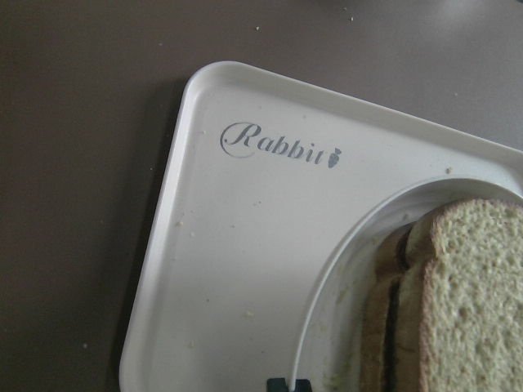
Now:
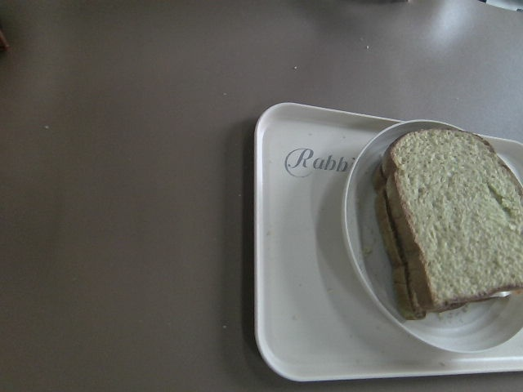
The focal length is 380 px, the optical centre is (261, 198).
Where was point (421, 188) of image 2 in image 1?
moved
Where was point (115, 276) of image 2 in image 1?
out of view
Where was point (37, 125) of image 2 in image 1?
out of view
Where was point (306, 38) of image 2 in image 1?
out of view
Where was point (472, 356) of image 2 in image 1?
hidden
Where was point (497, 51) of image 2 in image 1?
[511, 48]
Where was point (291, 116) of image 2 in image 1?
[238, 81]
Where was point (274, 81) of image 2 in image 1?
[225, 38]
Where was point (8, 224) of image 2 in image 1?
out of view
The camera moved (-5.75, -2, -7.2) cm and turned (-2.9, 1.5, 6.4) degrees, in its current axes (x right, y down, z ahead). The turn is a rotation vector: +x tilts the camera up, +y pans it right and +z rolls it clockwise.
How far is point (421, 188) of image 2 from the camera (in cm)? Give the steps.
Match in image 1: it moved, so can't triangulate
Depth by eye ≈ 29.8 cm
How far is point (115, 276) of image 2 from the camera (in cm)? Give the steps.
Match in image 1: out of view, so can't triangulate
Depth by eye ≈ 25.8 cm
